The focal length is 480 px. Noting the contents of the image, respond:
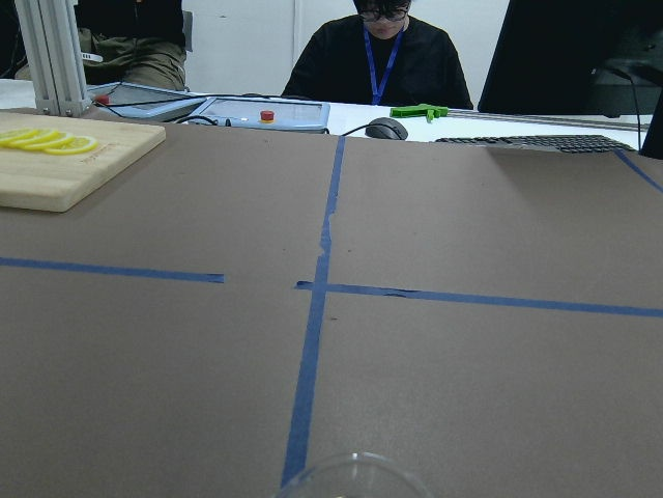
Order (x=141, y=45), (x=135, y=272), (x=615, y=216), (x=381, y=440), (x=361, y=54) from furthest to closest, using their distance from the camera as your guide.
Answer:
1. (x=141, y=45)
2. (x=361, y=54)
3. (x=615, y=216)
4. (x=135, y=272)
5. (x=381, y=440)

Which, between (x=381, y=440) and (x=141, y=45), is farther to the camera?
(x=141, y=45)

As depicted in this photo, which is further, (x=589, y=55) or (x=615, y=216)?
(x=589, y=55)

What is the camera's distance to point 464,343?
310 mm

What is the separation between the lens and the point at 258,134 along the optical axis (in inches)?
26.95

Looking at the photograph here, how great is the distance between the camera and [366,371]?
0.926ft

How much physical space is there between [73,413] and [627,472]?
0.277 m

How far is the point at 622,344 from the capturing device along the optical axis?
31.9cm

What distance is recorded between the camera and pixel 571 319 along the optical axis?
1.122 feet

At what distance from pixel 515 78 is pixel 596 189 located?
234mm

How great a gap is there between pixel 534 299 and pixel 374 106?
1.083 metres

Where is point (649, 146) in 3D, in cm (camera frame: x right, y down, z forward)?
(49.6, -15.8, 74.9)

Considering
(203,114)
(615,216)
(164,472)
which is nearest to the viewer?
(164,472)

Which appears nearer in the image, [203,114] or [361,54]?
[203,114]

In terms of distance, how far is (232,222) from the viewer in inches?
17.33

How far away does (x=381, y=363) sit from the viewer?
0.950ft

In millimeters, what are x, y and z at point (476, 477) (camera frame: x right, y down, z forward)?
(67, 108, 225)

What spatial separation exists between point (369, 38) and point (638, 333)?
1.315 m

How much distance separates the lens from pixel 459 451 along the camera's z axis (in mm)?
237

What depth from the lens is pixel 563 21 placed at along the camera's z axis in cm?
68.6

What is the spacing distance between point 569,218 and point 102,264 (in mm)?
446

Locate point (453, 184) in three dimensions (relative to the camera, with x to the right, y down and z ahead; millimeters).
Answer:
(143, -75, 567)

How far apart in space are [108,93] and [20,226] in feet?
2.745
